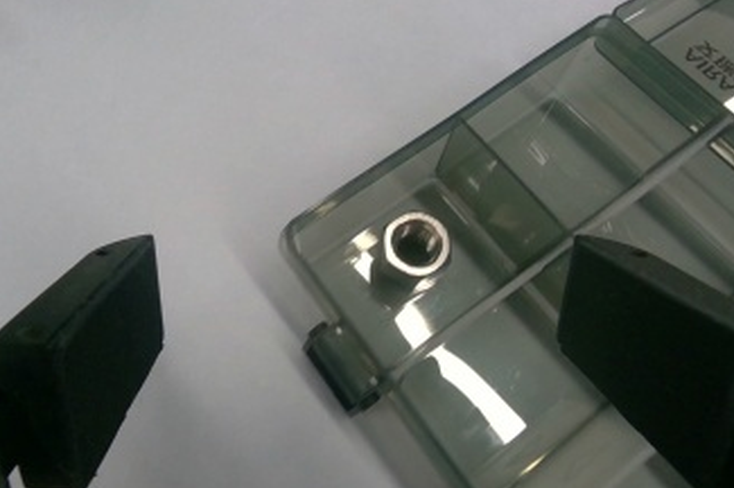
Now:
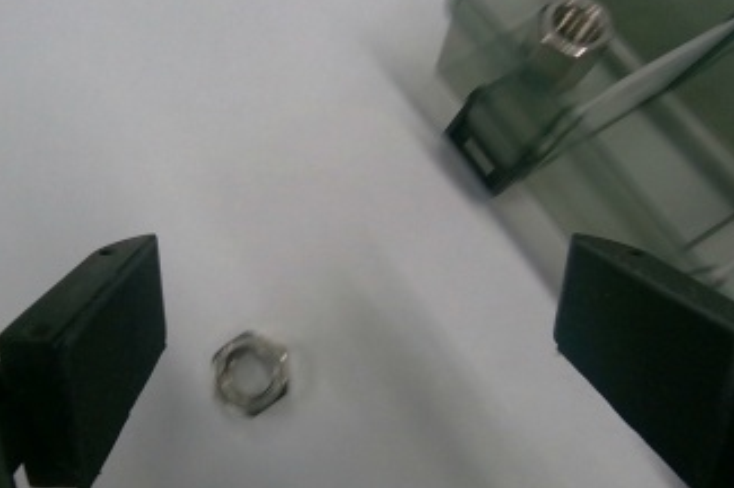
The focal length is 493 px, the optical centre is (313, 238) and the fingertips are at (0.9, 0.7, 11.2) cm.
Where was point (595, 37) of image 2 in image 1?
[438, 251]
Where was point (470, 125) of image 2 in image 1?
[317, 356]
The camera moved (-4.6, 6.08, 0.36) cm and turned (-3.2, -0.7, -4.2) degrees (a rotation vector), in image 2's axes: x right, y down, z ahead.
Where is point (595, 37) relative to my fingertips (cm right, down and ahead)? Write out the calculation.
Match in image 1: (438, 251)
Lens distortion: small
Without the rotation = (438, 251) rotated by (3.2, 0.7, 4.2) degrees = (444, 233)
Disparity in y = 233 - 37 = 196 px
Pixels from centre = 233 - 238 = -5 px
Depth = (focal length × move down - pixels from centre × move ahead) / disparity = (493 × 6.08 - (-5) × 0.36) / 196 = (2997.44 - (-1.8)) / 196 = 2999.24 / 196 = 15.3 cm
Right of the camera ≈ 8.9 cm
Down from the camera ≈ -6.3 cm
From the fingertips = (right, down, depth) - fingertips = (8.9, -6.3, 15.3) - (0.9, 0.7, 11.2) = (8.0, -7.0, 4.1) cm
Between the fingers? no
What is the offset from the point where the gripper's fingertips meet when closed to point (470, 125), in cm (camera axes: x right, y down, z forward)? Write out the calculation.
Match in image 1: (317, 356)
Lens distortion: small
Without the rotation = (317, 356) rotated by (3.2, 0.7, 4.2) degrees = (315, 327)
Disparity in y = 327 - 125 = 202 px
Pixels from centre = 327 - 238 = 89 px
Depth = (focal length × move down - pixels from centre × move ahead) / disparity = (493 × 6.08 - 89 × 0.36) / 202 = (2997.44 - 32.04) / 202 = 2965.4 / 202 = 14.7 cm
Right of the camera = (x - centre x) × depth / focal length = (470 - 313) × 14.7 / 493 = 4.7 cm
Down from the camera = (y - centre y) × depth / focal length = (125 - 238) × 14.7 / 493 = -3.4 cm
From the fingertips = (right, down, depth) - fingertips = (4.7, -3.4, 14.7) - (0.9, 0.7, 11.2) = (3.8, -4.1, 3.5) cm
Between the fingers? no
